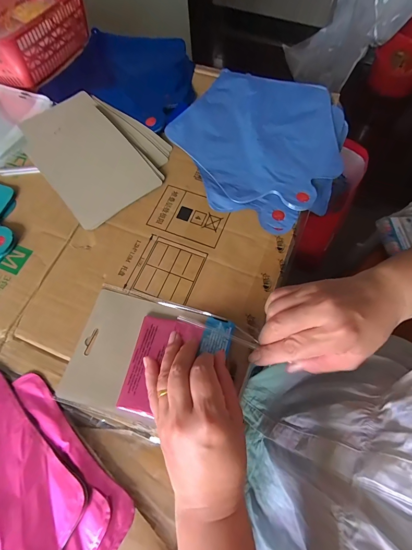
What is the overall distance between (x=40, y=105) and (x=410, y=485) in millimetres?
614

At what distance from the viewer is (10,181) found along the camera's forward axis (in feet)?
1.303

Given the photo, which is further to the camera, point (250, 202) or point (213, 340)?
point (250, 202)

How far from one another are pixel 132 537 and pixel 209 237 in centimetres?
28.7

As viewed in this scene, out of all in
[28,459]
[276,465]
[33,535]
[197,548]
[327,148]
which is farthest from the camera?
[327,148]

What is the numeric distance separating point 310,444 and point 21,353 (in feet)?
1.062

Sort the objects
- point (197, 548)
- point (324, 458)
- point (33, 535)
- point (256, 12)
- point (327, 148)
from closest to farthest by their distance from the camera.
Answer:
point (197, 548) < point (33, 535) < point (324, 458) < point (327, 148) < point (256, 12)

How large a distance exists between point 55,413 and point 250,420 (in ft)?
0.909

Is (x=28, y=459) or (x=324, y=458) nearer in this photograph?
(x=28, y=459)

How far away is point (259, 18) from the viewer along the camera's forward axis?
207.0 cm

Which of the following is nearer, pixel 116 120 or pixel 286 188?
pixel 286 188

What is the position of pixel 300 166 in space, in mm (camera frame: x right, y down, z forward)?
(123, -141, 381)

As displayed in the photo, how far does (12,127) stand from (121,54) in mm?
232

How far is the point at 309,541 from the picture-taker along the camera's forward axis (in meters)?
0.268

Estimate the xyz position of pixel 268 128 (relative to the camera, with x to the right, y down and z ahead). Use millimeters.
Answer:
(88, -206, 410)

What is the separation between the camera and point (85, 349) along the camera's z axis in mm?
300

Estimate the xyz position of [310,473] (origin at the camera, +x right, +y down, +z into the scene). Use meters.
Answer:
(0.107, 0.202, 0.298)

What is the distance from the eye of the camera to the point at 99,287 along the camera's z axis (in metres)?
0.326

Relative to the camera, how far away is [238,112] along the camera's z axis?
42.8 centimetres

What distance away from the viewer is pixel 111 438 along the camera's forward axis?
0.269 m

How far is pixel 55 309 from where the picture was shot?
0.318 meters

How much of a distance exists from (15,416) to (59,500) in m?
0.085

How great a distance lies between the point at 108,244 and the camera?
0.347 meters
